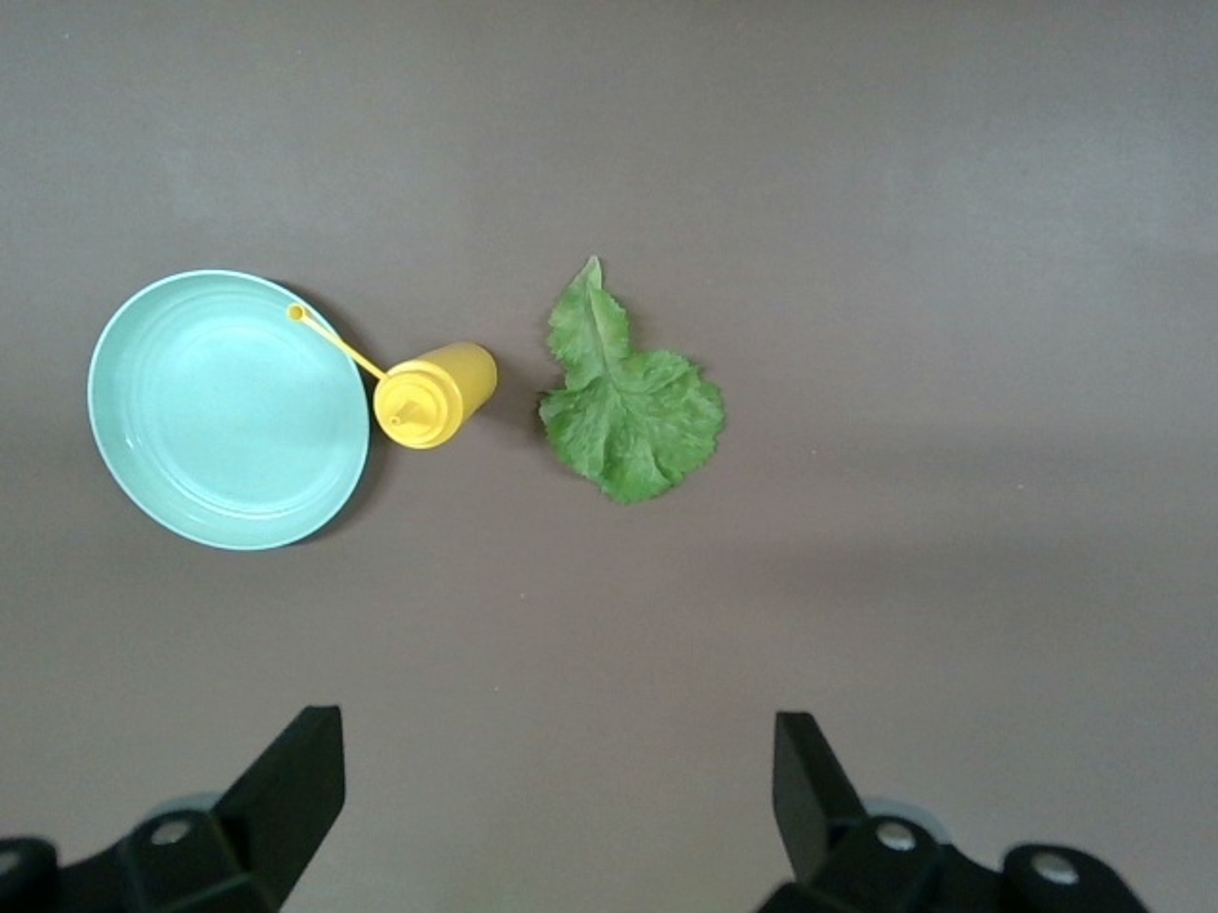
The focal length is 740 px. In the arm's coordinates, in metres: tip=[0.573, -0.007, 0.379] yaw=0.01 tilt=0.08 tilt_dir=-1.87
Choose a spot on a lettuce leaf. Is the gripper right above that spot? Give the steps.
Lettuce leaf: pixel (628, 409)
Where the gripper would land: (606, 443)
Gap right in the picture: about 0.016 m
Gap up in the picture: about 0.023 m
Picture right, in the arm's axes = (cos(yaw), sin(yaw)) = (cos(0.01), sin(0.01)) = (1.000, 0.010)
Picture up, in the arm's axes = (-sin(yaw), cos(yaw)) = (-0.010, 1.000)
Move = gap right * picture right + gap up * picture up = 0.016 * (1.000, 0.010) + 0.023 * (-0.010, 1.000) = (0.016, 0.023) m
New position = tip + move = (0.573, -0.007) + (0.016, 0.023) = (0.589, 0.016) m
Distance to move = sqrt(0.016^2 + 0.023^2) = 0.028 m
Lined up (within 0.02 m)? 0.028 >= 0.02, so no
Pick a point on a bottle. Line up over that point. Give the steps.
Bottle: pixel (432, 394)
Where the gripper would land: (606, 443)
Gap right in the picture: about -0.087 m
Gap up in the picture: about 0.050 m
Picture right, in the arm's axes = (cos(yaw), sin(yaw)) = (cos(0.01), sin(0.01)) = (1.000, 0.010)
Picture up, in the arm's axes = (-sin(yaw), cos(yaw)) = (-0.010, 1.000)
Move = gap right * picture right + gap up * picture up = -0.087 * (1.000, 0.010) + 0.050 * (-0.010, 1.000) = (-0.087, 0.049) m
New position = tip + move = (0.573, -0.007) + (-0.087, 0.049) = (0.486, 0.042) m
Distance to move = sqrt((-0.087)^2 + 0.049^2) = 0.100 m
Lined up before the move (within 0.02 m)? 0.100 >= 0.02, so no
